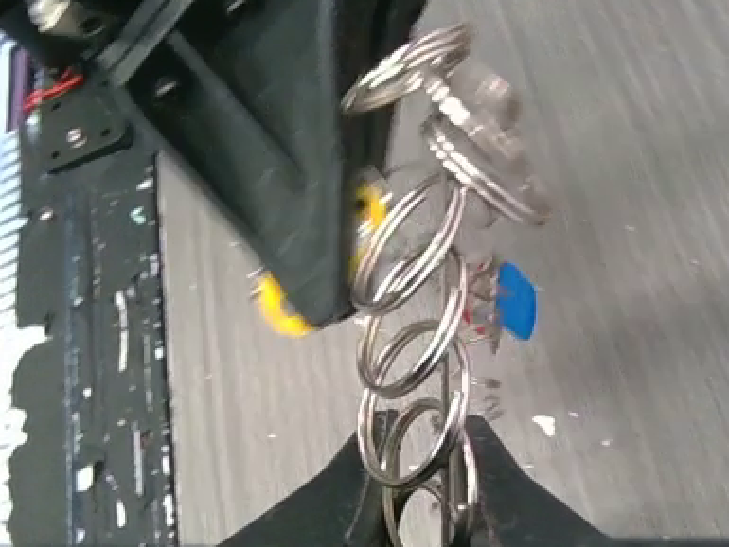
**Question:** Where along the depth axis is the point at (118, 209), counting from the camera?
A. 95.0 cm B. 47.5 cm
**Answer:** B

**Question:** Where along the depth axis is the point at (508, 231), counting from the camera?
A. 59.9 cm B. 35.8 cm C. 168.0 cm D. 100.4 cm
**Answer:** B

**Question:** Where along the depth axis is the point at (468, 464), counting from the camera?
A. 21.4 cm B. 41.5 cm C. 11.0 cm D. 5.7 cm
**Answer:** C

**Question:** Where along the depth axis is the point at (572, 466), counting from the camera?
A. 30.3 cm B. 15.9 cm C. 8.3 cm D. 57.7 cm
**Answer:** A

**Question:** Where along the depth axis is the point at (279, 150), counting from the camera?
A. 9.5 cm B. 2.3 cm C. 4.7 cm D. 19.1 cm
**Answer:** D

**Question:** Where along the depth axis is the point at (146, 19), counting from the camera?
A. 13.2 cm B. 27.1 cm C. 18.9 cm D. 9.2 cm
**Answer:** C

